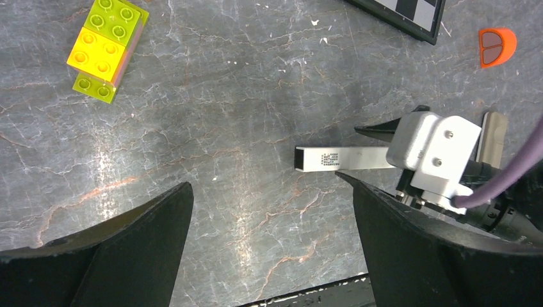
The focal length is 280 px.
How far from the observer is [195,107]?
297 mm

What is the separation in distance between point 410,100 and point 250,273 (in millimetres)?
337

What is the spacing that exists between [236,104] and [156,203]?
21.6 cm

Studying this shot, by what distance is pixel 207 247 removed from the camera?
0.32 m

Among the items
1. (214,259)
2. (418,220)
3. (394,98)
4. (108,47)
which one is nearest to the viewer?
(418,220)

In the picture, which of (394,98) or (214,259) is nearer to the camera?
(214,259)

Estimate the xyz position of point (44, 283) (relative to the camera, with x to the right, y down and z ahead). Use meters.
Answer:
(-0.045, 0.025, 0.054)

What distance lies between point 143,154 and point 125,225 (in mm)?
211

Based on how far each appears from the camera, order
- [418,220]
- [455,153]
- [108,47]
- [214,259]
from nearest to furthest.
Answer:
[418,220] < [455,153] < [108,47] < [214,259]

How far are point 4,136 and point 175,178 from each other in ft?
0.48

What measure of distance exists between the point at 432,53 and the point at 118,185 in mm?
471

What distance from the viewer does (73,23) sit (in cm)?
24.8

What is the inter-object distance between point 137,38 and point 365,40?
0.28 metres

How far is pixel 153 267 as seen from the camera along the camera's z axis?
10.1cm

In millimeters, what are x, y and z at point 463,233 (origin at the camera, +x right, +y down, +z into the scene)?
(56, 24, 82)

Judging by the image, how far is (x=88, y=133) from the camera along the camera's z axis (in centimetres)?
26.0

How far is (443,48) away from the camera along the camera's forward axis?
17.26 inches

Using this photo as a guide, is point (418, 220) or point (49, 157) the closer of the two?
point (418, 220)

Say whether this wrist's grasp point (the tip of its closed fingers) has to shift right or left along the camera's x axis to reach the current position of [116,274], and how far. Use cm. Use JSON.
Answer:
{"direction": "left", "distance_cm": 4.3}

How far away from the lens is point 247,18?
310 mm

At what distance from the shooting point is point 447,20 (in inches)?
17.21

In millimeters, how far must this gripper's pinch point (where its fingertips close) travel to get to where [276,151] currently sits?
191

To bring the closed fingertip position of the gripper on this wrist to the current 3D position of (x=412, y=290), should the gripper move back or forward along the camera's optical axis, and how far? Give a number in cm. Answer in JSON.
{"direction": "back", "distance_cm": 6.4}

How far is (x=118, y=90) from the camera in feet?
0.87

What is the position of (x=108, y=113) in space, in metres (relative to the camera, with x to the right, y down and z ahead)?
(-0.162, -0.040, 0.266)

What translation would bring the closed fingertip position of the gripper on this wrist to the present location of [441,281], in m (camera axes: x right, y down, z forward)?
(0.045, 0.014, -0.078)

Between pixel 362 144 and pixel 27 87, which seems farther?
pixel 362 144
